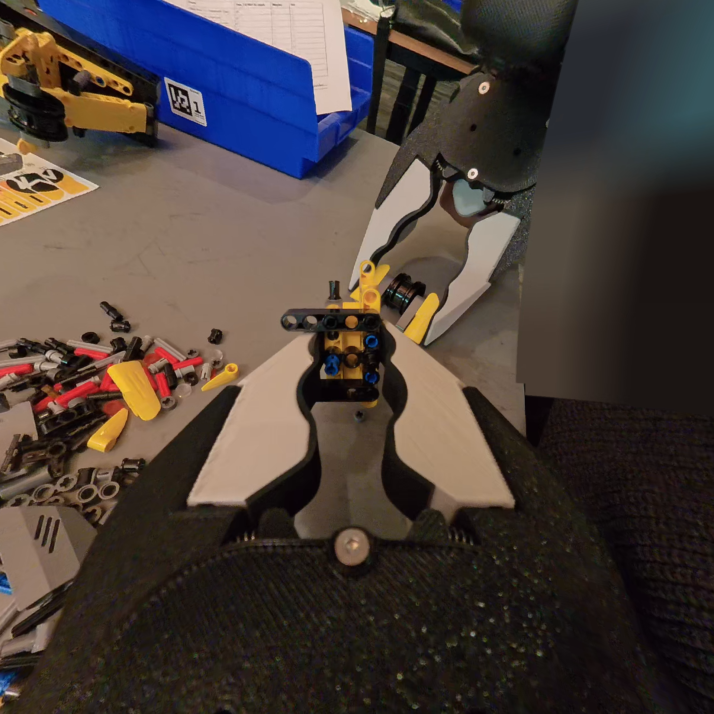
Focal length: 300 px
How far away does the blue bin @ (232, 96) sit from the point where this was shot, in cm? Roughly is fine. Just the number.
29
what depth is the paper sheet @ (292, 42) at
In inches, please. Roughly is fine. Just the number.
15
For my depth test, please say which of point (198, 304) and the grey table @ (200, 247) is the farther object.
grey table @ (200, 247)
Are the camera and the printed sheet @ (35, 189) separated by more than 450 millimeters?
no
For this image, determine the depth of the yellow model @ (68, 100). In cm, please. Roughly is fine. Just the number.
23
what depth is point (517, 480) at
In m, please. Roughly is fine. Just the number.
0.07
